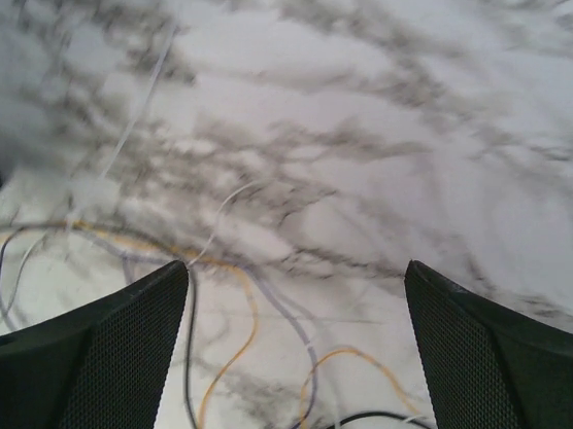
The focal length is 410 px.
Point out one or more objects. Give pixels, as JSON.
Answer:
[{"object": "wires", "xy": [232, 359]}]

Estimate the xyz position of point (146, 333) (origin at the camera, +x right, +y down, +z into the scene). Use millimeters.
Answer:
(-38, 33, 112)

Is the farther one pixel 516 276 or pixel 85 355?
pixel 516 276

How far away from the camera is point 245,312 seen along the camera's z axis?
0.291 m

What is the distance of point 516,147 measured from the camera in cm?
31.5

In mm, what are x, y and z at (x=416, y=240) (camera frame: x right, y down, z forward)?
(98, 19, 299)

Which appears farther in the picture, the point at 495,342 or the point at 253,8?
the point at 253,8

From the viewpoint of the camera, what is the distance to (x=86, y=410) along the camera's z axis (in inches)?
3.22

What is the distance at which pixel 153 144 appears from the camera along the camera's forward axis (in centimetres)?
33.2

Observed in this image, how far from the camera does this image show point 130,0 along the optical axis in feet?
1.224

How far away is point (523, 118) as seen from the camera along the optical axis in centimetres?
32.2

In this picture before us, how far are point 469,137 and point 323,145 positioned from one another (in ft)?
0.388

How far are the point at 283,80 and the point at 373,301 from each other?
19.5 cm

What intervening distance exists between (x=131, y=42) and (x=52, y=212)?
6.36 inches

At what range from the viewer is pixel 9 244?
1.031ft

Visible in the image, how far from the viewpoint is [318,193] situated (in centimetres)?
31.3

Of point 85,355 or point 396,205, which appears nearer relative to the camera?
point 85,355

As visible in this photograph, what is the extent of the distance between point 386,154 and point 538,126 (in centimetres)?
12.7
